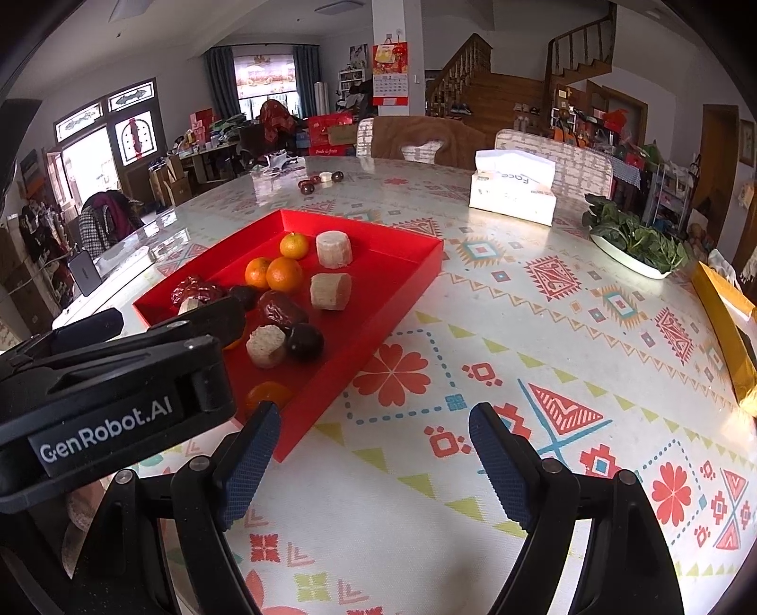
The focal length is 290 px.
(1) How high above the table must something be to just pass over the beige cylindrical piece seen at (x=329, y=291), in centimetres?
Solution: 3 cm
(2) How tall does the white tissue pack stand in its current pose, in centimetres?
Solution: 9 cm
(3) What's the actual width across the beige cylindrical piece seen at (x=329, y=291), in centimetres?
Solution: 3 cm
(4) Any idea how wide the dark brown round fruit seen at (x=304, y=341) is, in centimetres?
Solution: 3 cm
